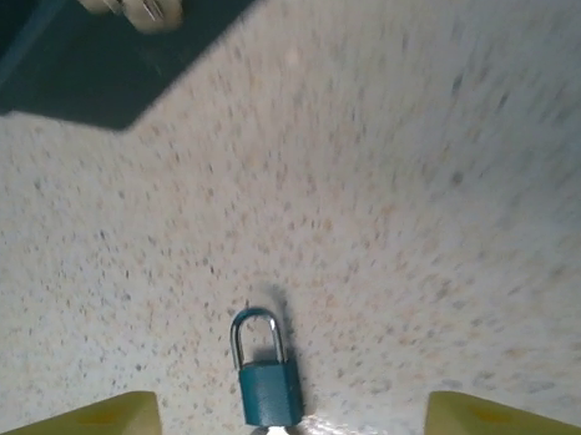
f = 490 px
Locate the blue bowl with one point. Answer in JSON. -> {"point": null}
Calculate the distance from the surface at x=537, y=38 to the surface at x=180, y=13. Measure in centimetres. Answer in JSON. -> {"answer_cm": 13.0}
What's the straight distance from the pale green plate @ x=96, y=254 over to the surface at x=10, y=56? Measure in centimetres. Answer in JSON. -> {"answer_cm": null}
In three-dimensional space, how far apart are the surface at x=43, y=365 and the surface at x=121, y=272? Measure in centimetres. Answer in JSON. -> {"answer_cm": 9.8}
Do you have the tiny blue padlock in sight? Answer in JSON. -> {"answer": true}
